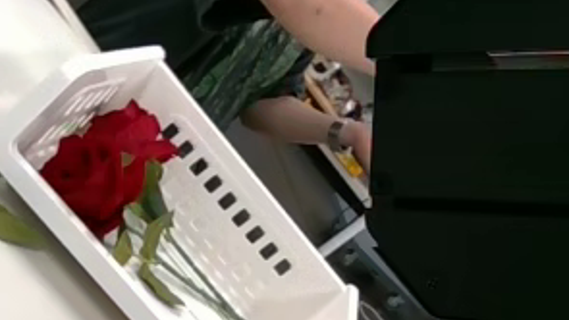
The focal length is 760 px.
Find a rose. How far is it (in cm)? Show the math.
Pixel: (95, 174)
Opposite edges: (83, 133), (141, 191)
Apparent span = sqrt((141 - 83)^2 + (191 - 133)^2) = 82 px
Actual span: about 7.0 cm
Distance = focal length * actual span / apparent span = 760 * 7.0 / 82 = 64.9 cm
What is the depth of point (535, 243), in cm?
12.5
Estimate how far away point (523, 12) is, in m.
0.12
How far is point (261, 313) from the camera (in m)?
0.87
